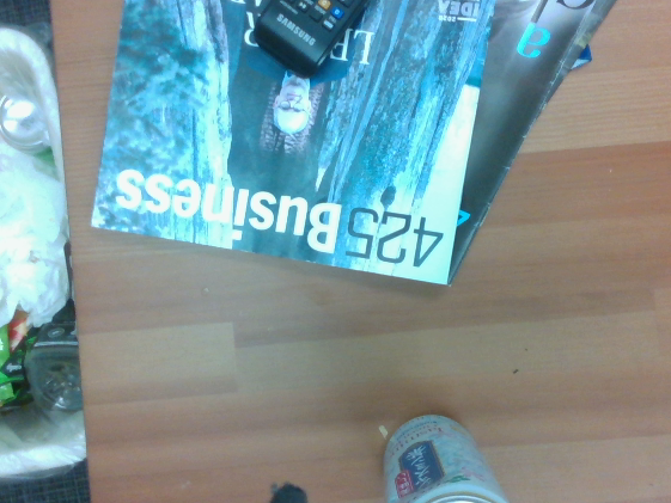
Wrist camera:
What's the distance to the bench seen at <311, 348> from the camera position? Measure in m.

0.454 meters or so.

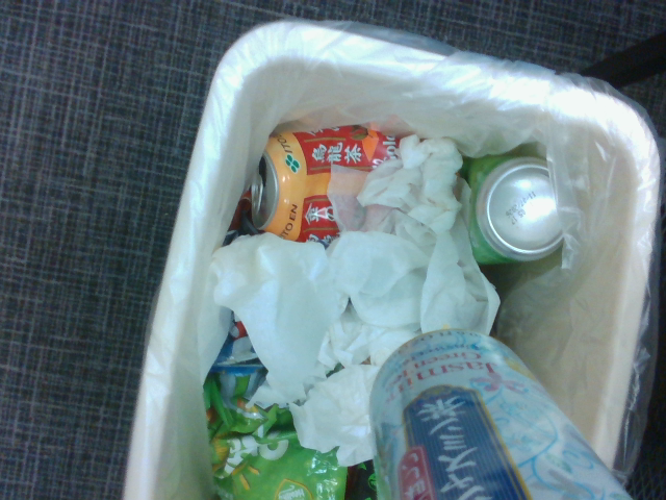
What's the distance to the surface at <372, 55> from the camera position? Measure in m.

0.247 meters or so.

